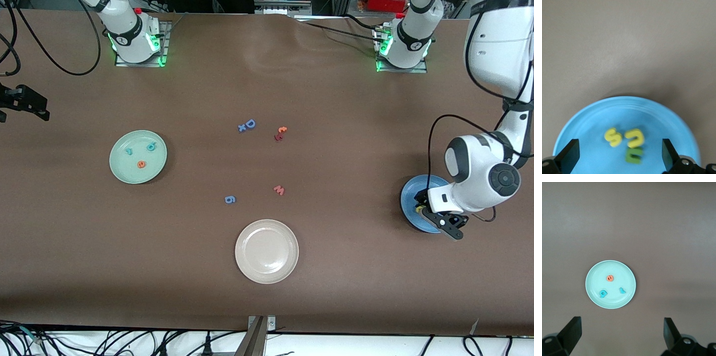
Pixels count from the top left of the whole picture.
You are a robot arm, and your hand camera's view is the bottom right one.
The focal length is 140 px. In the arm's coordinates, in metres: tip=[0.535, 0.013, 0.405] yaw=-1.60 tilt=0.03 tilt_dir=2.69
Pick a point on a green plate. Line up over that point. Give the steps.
Green plate: pixel (592, 291)
Where the gripper would land: (630, 271)
Gap right in the picture ≈ -0.156 m
Gap up in the picture ≈ -0.082 m
Picture right, in the arm's axes = (cos(yaw), sin(yaw)) = (cos(-1.60), sin(-1.60)) = (-0.029, -1.000)
Picture up, in the arm's axes = (-sin(yaw), cos(yaw)) = (1.000, -0.029)
Move = gap right × picture right + gap up × picture up = -0.156 × (-0.029, -1.000) + (-0.082) × (1.000, -0.029) = (-0.077, 0.158) m
New position = tip + move = (0.535, 0.013) + (-0.077, 0.158) = (0.458, 0.171) m
Distance to move = √((-0.077)² + 0.158²) = 0.176 m
Lined up to begin with (within 0.02 m)? 0.176 ≥ 0.02, so no
